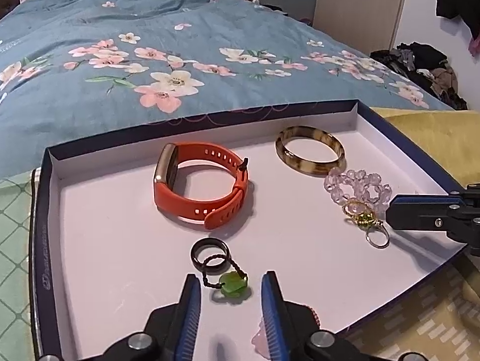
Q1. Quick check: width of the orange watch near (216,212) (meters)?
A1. 0.06 meters

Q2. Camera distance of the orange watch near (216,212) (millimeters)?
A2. 183 millimeters

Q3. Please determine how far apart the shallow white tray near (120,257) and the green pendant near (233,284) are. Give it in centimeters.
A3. 7 centimeters

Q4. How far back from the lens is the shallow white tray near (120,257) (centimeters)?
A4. 17 centimeters

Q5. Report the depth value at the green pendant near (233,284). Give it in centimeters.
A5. 16 centimeters

